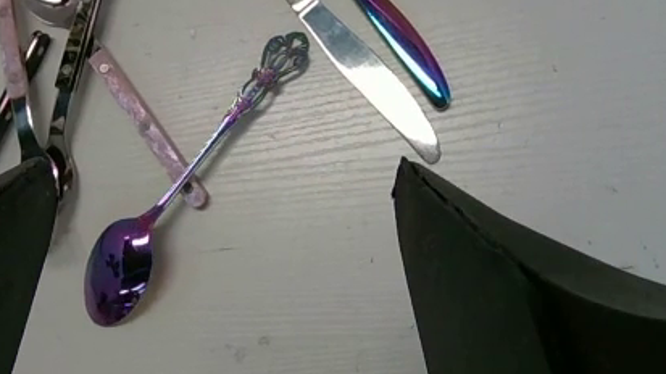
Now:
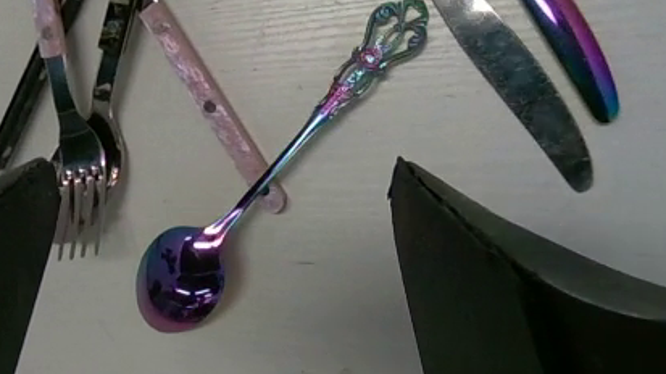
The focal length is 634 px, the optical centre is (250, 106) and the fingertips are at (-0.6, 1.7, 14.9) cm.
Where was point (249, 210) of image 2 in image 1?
[177, 206]
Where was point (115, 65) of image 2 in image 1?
[68, 100]
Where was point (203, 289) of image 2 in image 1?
[141, 283]
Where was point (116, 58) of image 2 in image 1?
[69, 95]
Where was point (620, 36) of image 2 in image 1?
[445, 46]
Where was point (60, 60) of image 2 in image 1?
[24, 100]
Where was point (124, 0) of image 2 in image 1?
[77, 48]
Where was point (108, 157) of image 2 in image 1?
[61, 179]
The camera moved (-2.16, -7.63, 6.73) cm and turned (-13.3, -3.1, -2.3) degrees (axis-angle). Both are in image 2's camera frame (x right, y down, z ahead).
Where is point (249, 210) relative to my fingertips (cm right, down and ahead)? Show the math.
In image 1: (177, 206)
Lens distortion: small
Without the rotation = (177, 206) rotated by (13.3, 3.1, 2.3) degrees = (211, 56)
Disparity in y = 56 − 210 = -154 px
Pixels from centre = 56 − 106 = -50 px
Depth = (focal length × move down − pixels from centre × move ahead) / disparity = (634 × (-7.63) − (-50) × 6.73) / (-154) = (-4837.42 − (-336.5)) / (-154) = -4500.92 / (-154) = 29.2 cm
Right of the camera = (x − centre x) × depth / focal length = (249 − 250) × 29.2 / 634 = 0.0 cm
Down from the camera = (y − centre y) × depth / focal length = (210 − 106) × 29.2 / 634 = 4.8 cm
Offset = (right, down, depth) − fingertips = (0.0, 4.8, 29.2) − (-0.6, 1.7, 14.9) = (0.6, 3.1, 14.3) cm
Between the fingers? no
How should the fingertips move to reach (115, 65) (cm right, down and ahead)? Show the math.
In image 1: (68, 100)
Lens distortion: small
Without the rotation = (68, 100) rotated by (13.3, 3.1, 2.3) degrees = (103, -56)
Disparity in y = -56 − 65 = -121 px
Pixels from centre = -56 − 106 = -162 px
Depth = (focal length × move down − pixels from centre × move ahead) / disparity = (634 × (-7.63) − (-162) × 6.73) / (-121) = (-4837.42 − (-1090.26)) / (-121) = -3747.16 / (-121) = 31.0 cm
Right of the camera = (x − centre x) × depth / focal length = (115 − 250) × 31.0 / 634 = -6.6 cm
Down from the camera = (y − centre y) × depth / focal length = (65 − 106) × 31.0 / 634 = -2.0 cm
Offset = (right, down, depth) − fingertips = (-6.6, -2.0, 31.0) − (-0.6, 1.7, 14.9) = (-6.0, -3.7, 16.1) cm
Between the fingers? no
